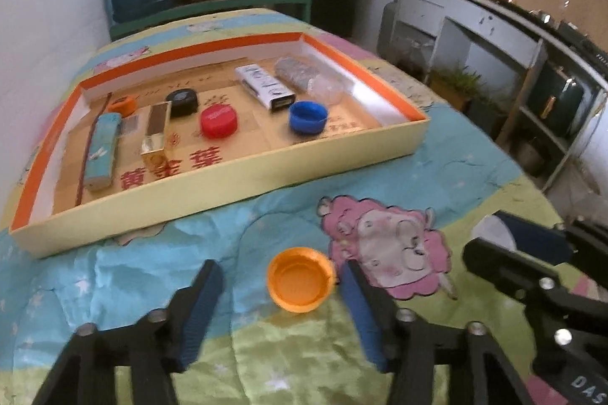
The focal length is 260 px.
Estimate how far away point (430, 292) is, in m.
0.12
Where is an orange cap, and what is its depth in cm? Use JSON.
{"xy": [300, 279], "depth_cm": 11.7}
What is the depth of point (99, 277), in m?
0.11
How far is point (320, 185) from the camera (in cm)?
15.7
